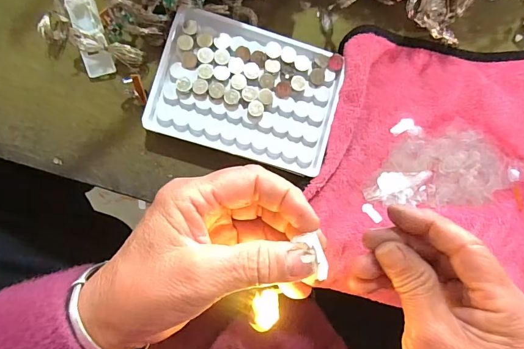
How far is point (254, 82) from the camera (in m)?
0.264
